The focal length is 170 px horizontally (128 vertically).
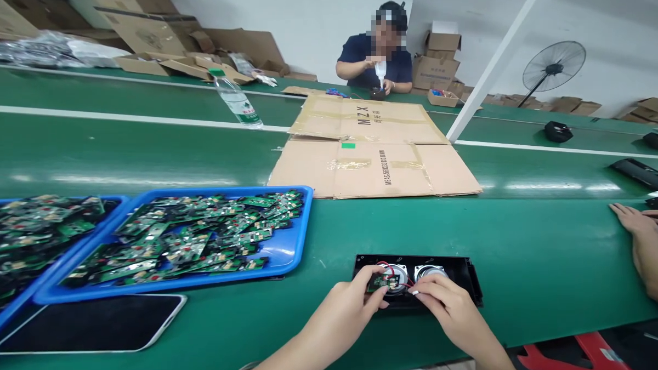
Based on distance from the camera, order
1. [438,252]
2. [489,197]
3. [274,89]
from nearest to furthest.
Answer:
[438,252] → [489,197] → [274,89]

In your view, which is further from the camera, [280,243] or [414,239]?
[280,243]

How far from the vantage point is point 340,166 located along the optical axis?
58.8 cm

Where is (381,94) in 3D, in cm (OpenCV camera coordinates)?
(28.7, -70.5, 96.6)

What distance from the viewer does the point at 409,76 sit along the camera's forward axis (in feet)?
3.764

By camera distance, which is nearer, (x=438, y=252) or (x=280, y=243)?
(x=438, y=252)

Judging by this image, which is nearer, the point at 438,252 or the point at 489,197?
the point at 438,252

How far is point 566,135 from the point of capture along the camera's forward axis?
1.923 ft

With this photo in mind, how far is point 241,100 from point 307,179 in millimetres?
429

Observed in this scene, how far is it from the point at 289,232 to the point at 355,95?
103.3cm

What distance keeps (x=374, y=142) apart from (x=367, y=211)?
378mm

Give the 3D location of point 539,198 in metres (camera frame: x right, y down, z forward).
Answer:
(0.726, 0.067, 0.398)

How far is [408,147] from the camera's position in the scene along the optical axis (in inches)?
24.96

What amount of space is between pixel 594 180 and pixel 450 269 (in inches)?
37.56

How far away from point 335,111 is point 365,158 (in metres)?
0.450

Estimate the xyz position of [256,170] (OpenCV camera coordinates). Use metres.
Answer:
(-0.206, -0.063, 0.673)

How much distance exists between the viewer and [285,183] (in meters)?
0.563

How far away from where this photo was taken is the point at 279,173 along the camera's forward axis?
23.40 inches

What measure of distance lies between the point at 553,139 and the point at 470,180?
907 mm

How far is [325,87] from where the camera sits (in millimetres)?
1250

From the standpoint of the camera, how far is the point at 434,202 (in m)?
0.448

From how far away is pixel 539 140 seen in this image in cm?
68.0

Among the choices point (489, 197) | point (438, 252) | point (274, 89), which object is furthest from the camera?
point (274, 89)
